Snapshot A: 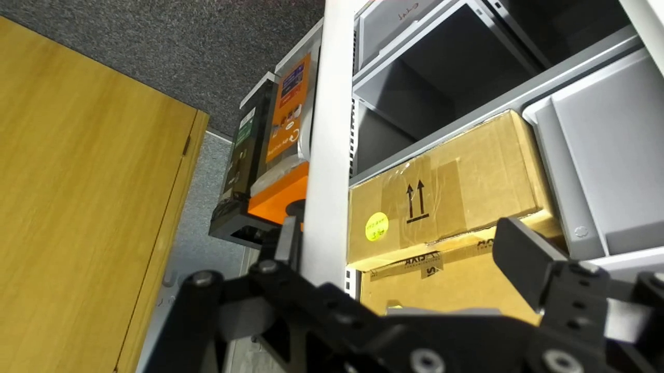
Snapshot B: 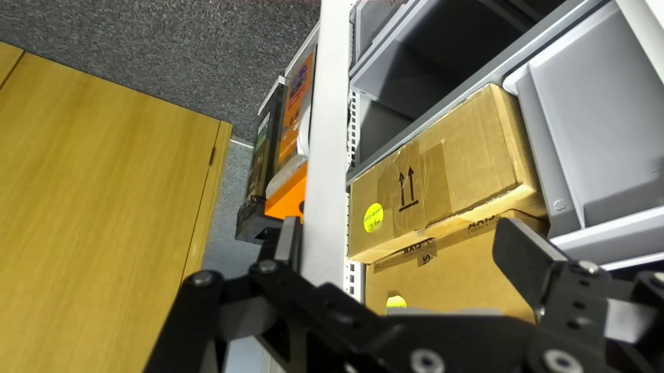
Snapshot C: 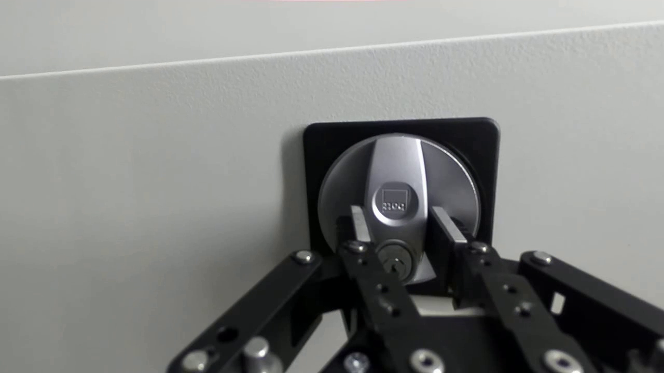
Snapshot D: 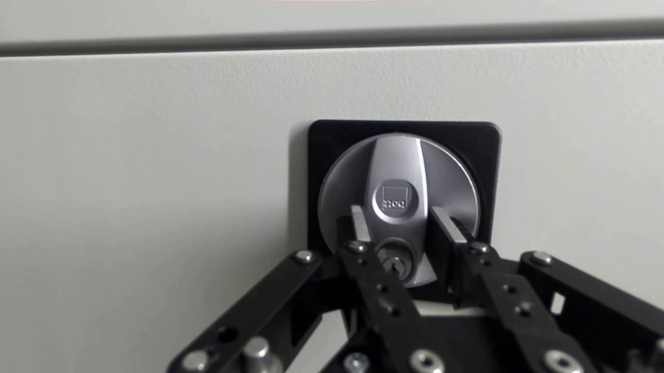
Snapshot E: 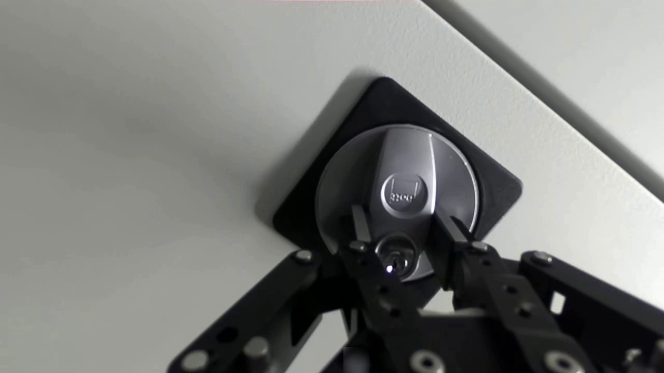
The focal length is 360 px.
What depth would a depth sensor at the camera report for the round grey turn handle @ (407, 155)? 16 centimeters.
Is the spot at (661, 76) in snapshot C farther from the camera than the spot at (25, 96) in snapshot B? No.
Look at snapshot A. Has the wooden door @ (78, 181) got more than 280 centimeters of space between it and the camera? No.
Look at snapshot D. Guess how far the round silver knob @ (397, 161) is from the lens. 16 centimeters.
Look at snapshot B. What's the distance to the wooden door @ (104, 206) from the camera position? 140 centimeters.
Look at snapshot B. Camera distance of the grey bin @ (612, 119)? 40 centimeters.
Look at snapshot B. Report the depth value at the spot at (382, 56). 118 centimeters.
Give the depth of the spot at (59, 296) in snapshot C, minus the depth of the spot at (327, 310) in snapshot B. 14 centimeters.
